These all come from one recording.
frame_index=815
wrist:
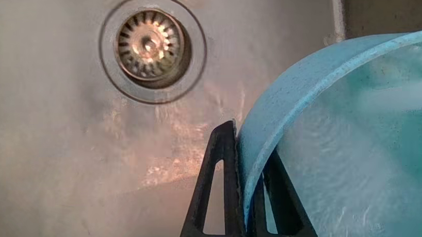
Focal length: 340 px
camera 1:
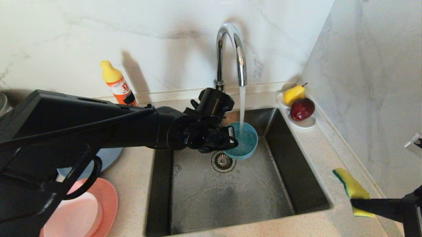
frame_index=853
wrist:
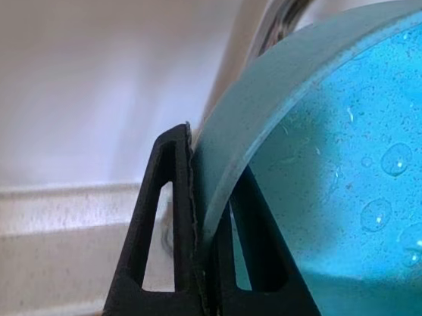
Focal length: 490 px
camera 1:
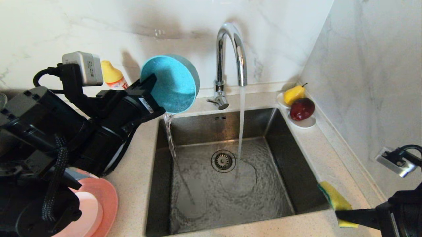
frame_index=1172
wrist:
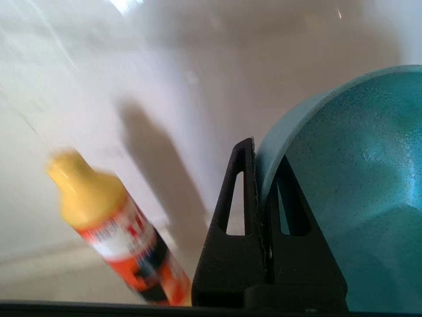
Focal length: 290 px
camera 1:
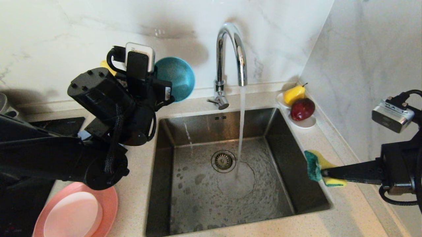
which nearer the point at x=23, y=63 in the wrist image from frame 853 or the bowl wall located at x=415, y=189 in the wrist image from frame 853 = the bowl wall located at x=415, y=189 in the wrist image from frame 853
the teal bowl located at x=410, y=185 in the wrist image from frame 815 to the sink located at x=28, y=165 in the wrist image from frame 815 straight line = 33.8cm
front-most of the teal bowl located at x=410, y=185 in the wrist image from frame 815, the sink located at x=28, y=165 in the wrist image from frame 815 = the teal bowl
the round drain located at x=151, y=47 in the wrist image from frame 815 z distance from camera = 37.2cm
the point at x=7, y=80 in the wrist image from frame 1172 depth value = 31.4cm
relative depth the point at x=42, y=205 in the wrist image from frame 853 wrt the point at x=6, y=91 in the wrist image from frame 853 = 7.3cm
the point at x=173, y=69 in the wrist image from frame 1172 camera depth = 30.7cm
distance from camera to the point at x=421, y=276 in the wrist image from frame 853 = 18.7cm
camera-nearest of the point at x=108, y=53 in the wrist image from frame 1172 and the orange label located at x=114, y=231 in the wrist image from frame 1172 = the orange label located at x=114, y=231 in the wrist image from frame 1172
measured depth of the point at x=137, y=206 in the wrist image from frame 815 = 38.0cm
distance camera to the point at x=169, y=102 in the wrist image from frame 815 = 38.4cm
